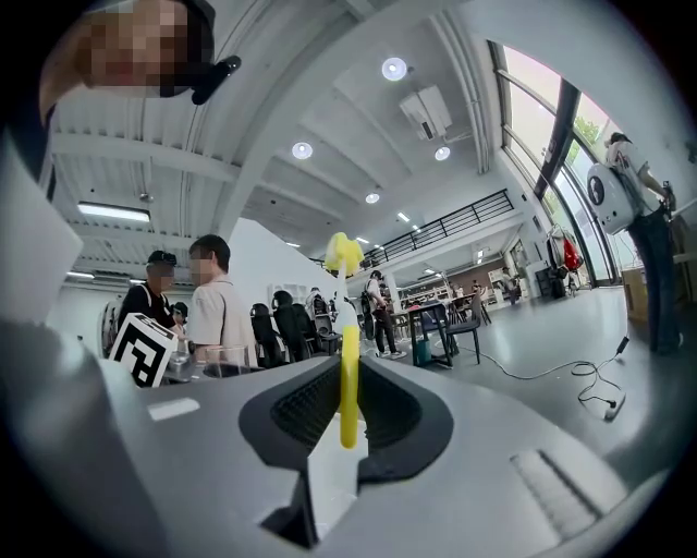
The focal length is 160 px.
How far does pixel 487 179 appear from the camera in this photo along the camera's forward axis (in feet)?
13.269

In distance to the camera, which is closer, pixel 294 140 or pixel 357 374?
pixel 357 374

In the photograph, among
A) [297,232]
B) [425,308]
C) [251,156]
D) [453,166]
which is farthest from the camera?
[297,232]

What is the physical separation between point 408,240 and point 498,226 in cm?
338.2

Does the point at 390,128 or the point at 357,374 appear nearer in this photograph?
the point at 357,374

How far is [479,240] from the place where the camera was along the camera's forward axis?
436.5 cm

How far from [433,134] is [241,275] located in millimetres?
5661

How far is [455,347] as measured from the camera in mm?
1805

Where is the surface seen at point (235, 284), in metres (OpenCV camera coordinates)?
(-2.302, 0.166, 2.859)

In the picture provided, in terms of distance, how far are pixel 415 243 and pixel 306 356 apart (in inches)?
231.38

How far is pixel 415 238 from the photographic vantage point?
608.2cm

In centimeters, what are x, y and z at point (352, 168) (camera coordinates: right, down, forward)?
(2.4, -391.8, 529.4)

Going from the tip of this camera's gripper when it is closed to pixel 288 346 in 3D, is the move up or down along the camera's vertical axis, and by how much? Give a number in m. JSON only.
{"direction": "down", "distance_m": 0.575}

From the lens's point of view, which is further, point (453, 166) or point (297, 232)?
point (297, 232)

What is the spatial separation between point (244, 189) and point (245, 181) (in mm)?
111

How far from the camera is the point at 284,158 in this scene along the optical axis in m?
4.347

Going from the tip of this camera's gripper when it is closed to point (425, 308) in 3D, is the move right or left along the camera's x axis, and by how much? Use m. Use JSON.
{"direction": "right", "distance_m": 0.879}

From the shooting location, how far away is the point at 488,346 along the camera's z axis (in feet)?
5.724

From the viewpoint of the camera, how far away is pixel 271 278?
144.52 inches

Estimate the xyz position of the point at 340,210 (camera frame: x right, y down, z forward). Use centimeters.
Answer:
(-54.1, -315.1, 751.0)

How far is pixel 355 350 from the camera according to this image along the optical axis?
10.8cm

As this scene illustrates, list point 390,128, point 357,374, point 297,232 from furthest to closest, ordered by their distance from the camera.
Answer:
1. point 297,232
2. point 390,128
3. point 357,374

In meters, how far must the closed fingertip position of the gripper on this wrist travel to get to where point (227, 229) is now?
2.756

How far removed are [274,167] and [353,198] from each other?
342.3 centimetres

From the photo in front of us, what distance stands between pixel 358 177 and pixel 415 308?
5.672 metres

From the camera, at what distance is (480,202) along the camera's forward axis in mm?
4301

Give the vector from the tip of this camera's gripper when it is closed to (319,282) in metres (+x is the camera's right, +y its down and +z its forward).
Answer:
(-0.962, 0.133, 4.792)
